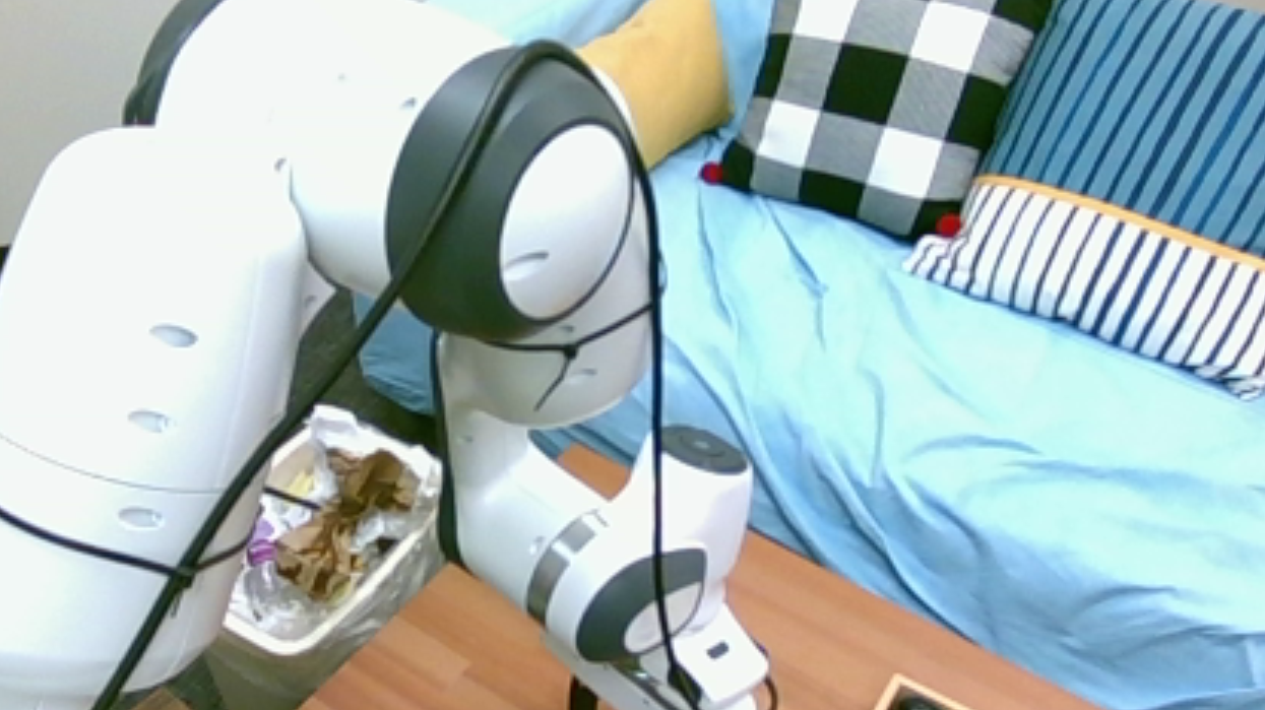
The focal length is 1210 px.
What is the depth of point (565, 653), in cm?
99.5
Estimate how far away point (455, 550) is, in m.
0.837
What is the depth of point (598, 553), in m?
0.769
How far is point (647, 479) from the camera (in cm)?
79.8
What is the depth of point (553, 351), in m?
0.587
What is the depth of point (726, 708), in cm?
87.2
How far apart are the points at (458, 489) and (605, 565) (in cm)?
11.5
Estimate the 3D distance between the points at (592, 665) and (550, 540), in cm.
21.6
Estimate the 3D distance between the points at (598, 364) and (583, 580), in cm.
20.9
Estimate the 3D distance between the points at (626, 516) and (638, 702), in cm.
21.0
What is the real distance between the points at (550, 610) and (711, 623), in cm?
15.3
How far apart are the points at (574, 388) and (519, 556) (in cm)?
21.3
